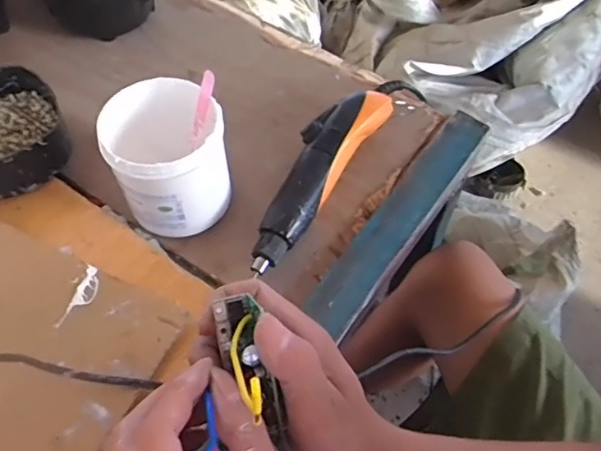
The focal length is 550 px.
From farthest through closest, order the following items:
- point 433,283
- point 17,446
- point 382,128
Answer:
point 433,283 > point 382,128 > point 17,446

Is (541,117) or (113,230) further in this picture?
(541,117)

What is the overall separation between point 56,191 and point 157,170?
0.158m

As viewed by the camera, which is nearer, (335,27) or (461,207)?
(461,207)

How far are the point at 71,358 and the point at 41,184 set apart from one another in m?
0.183

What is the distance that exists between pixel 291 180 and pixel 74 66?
306 mm

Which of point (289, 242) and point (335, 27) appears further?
point (335, 27)

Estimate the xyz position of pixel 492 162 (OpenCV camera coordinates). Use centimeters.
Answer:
(51.4, -16.9, 145.2)

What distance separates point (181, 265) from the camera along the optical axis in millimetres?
488

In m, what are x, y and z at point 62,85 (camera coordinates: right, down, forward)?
(-0.256, -0.150, 0.596)

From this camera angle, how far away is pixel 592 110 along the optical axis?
76.43 inches

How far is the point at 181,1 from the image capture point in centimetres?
68.4

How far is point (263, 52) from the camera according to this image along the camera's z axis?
63.9 centimetres

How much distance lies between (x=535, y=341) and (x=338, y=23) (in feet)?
4.292

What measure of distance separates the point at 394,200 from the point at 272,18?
1060 mm

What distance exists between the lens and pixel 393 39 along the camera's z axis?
1536 mm

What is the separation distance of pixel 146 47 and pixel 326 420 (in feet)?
1.678

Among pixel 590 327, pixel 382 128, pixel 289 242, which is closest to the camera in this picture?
pixel 289 242

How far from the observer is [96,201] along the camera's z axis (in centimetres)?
52.3

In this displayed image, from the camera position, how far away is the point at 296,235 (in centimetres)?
47.2

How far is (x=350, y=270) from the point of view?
0.475 metres

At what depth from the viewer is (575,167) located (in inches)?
65.59

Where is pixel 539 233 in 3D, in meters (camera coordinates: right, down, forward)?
(0.419, 0.014, 0.946)
